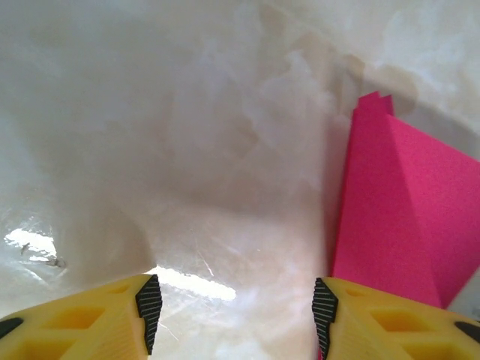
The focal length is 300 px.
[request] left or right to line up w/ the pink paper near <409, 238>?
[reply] right
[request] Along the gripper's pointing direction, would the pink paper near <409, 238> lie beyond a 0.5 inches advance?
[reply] yes
